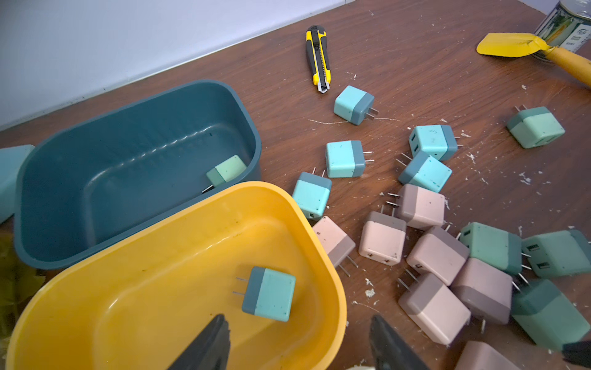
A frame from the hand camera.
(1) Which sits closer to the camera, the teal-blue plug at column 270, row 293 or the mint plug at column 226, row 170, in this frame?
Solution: The teal-blue plug
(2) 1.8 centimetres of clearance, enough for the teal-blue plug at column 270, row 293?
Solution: No
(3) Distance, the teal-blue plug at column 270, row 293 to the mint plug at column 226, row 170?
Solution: Approximately 14.5 centimetres
